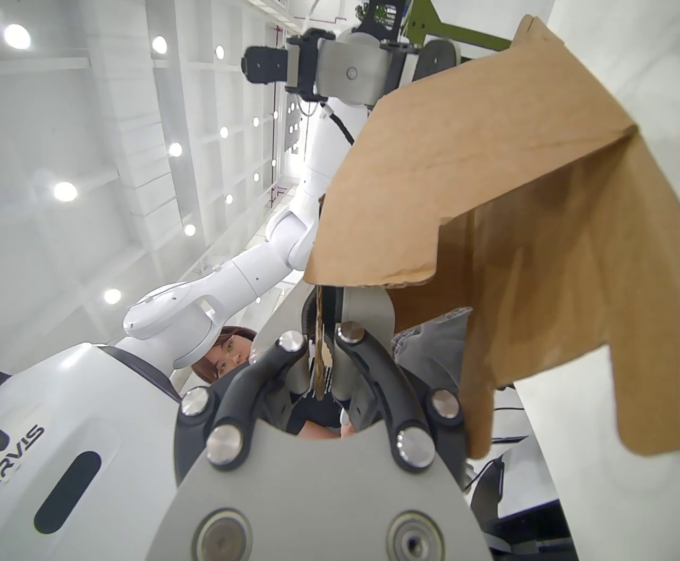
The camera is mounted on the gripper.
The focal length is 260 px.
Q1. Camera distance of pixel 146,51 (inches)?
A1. Pixel 146,51 has a depth from the camera of 124.4 in.

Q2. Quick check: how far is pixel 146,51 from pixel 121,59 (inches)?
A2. A straight line from pixel 146,51 to pixel 121,59 would be 16.4 in long.

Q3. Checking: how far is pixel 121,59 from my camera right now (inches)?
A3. The distance from the camera to pixel 121,59 is 114.8 in.

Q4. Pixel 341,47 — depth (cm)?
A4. Measured from the camera, pixel 341,47 is 17.9 cm away.

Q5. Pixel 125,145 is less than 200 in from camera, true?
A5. yes

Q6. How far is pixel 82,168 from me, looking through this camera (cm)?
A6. Pixel 82,168 lies at roughly 302.9 cm from the camera.

